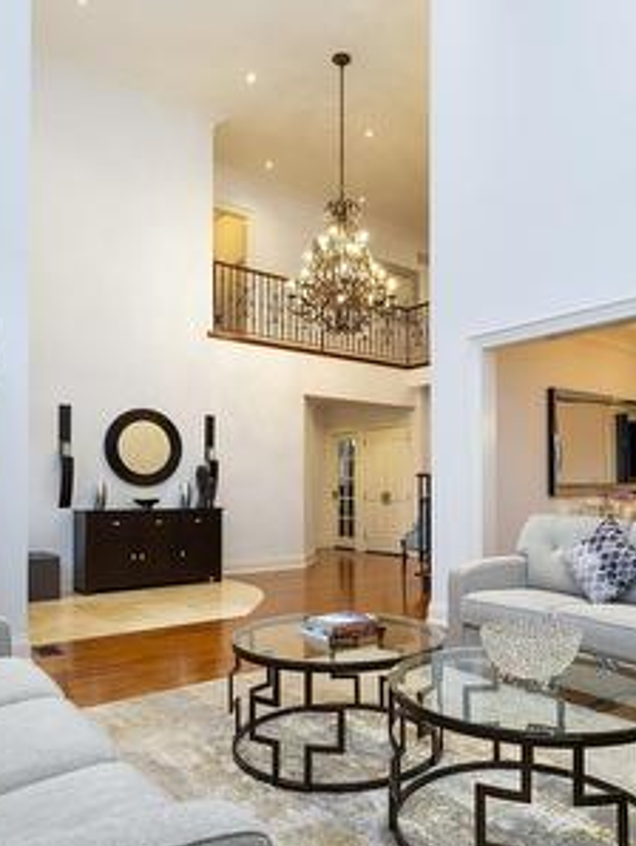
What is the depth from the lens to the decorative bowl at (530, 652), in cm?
211.3
